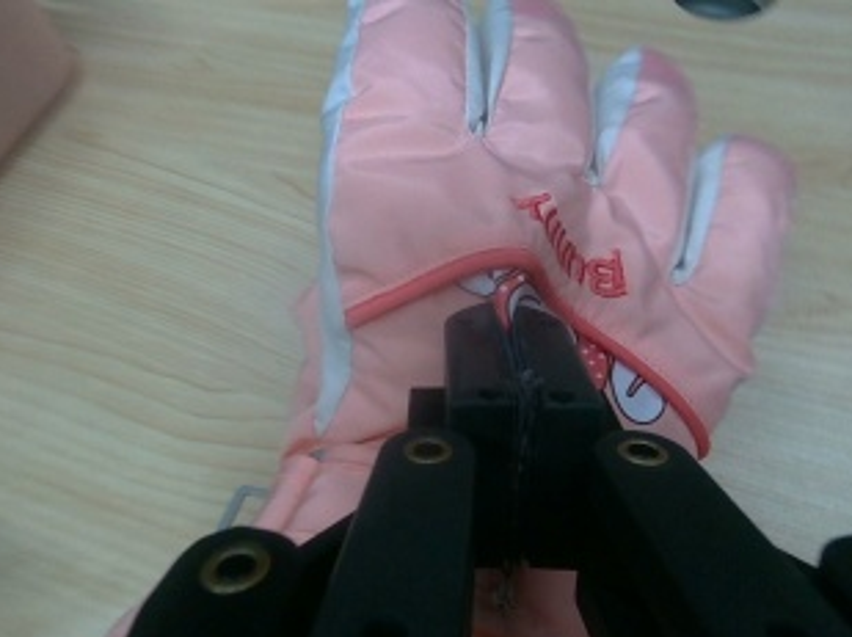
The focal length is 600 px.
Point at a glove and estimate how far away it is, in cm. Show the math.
Pixel: (516, 194)
Endpoints: (320, 254), (758, 325)
Size in pixels = √((758 − 320)² + (325 − 254)²) = 444 px
Real size ≈ 9.4 cm
Depth = focal length × real size ÷ size in pixels = 600 × 9.4 ÷ 444 = 12.7 cm
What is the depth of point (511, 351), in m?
0.09
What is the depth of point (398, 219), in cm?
11.6
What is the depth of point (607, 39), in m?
0.28
